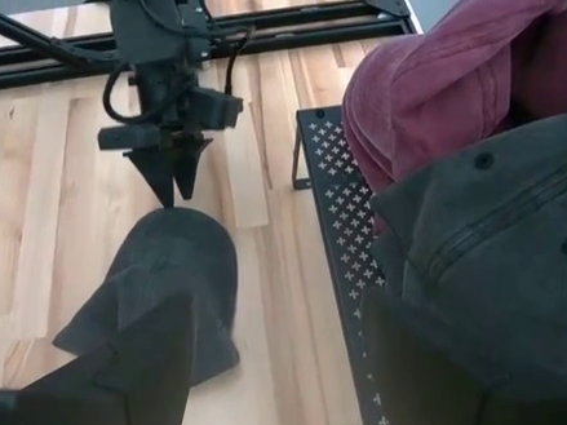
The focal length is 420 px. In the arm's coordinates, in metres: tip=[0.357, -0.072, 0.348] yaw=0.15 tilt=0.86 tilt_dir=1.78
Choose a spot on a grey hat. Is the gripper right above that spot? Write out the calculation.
Grey hat: at (514, 249)
Going straight down, the gripper lands at: (277, 420)
Gap right in the picture ≈ 0.121 m
Gap up in the picture ≈ 0.059 m
Picture right, in the arm's axes = (cos(yaw), sin(yaw)) = (cos(0.15), sin(0.15)) = (0.989, 0.149)
Picture up, in the arm's axes = (-sin(yaw), cos(yaw)) = (-0.149, 0.989)
Move = gap right × picture right + gap up × picture up = 0.121 × (0.989, 0.149) + 0.059 × (-0.149, 0.989) = (0.111, 0.076) m
New position = tip + move = (0.357, -0.072) + (0.111, 0.076) = (0.468, 0.004) m
Distance to move = √(0.111² + 0.076²) = 0.135 m
Lined up (within 0.02 m)? 0.135 ≥ 0.02, so no
